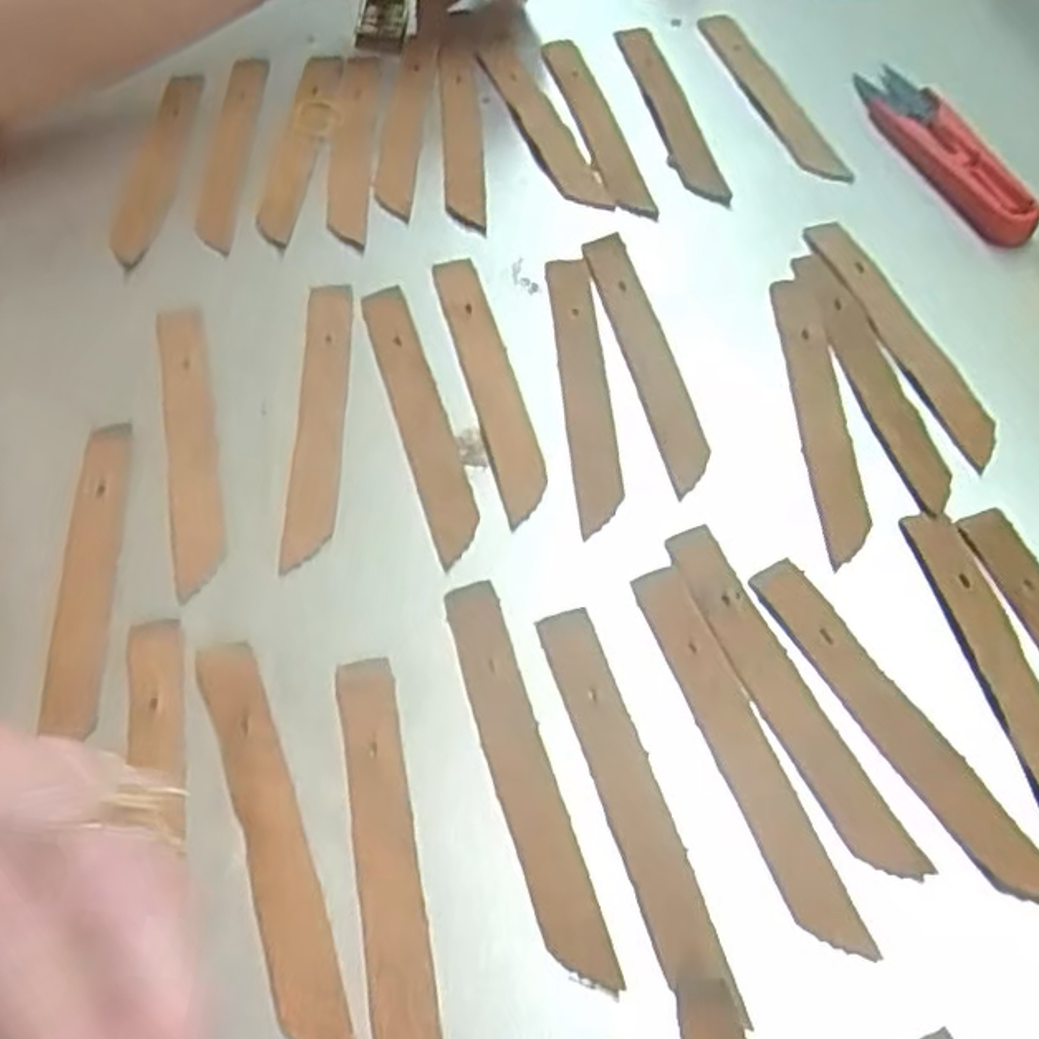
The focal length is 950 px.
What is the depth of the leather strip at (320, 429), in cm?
34.5
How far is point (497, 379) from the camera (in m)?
0.35
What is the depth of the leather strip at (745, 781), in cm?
27.9
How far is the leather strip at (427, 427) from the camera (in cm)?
34.5
